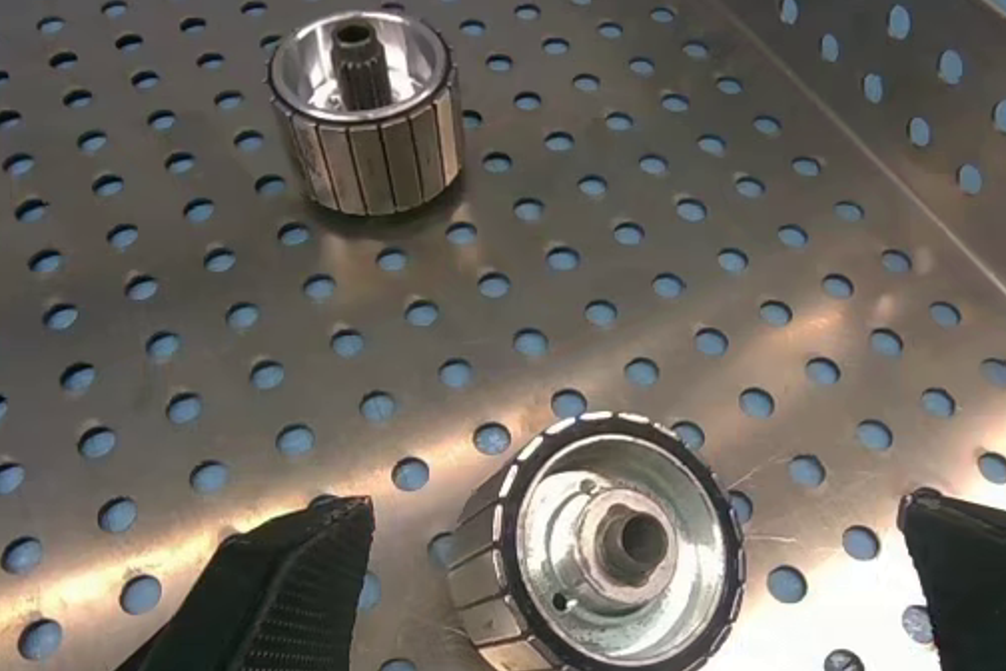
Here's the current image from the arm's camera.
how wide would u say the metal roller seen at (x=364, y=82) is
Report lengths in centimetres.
around 3.9 centimetres
